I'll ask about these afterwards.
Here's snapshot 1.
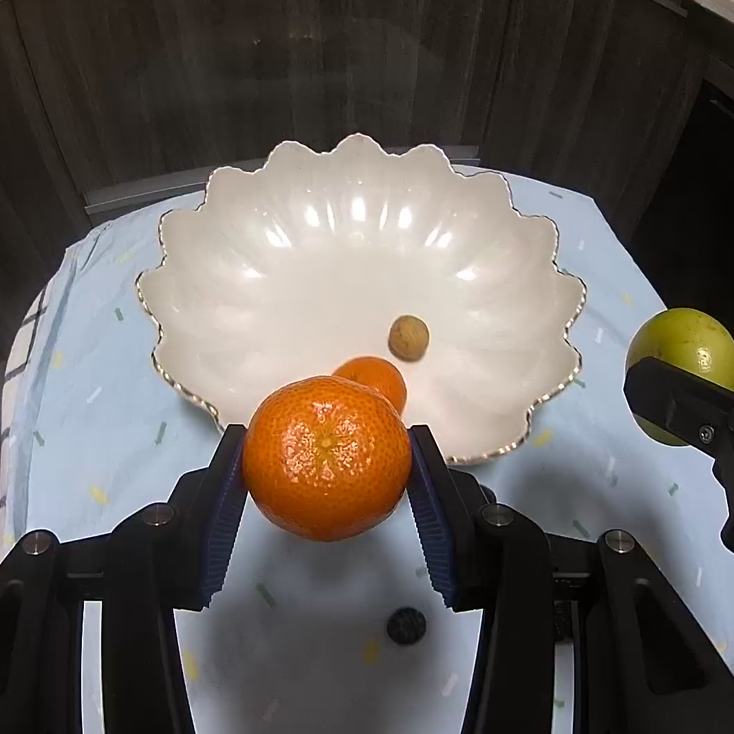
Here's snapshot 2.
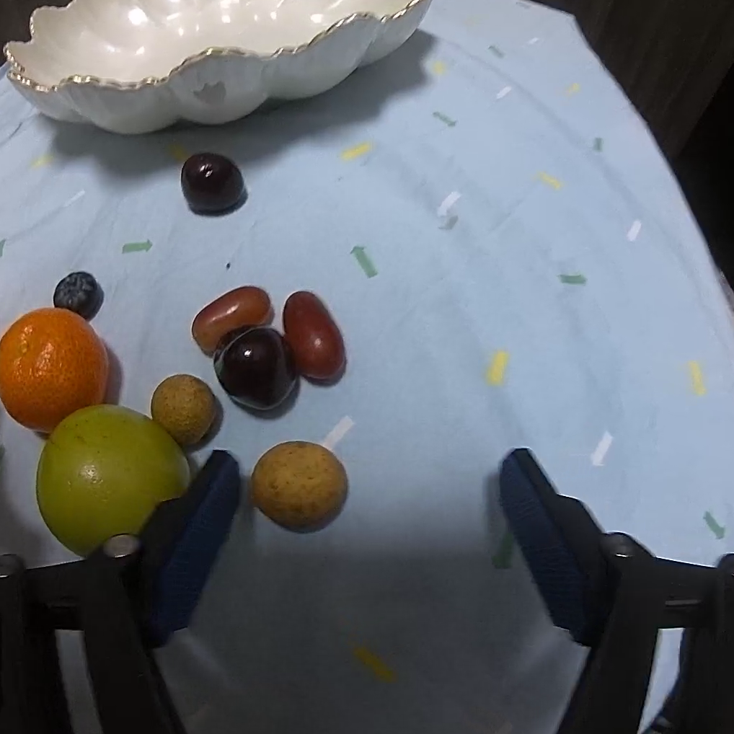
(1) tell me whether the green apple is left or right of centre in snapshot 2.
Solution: left
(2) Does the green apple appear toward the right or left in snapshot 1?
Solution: right
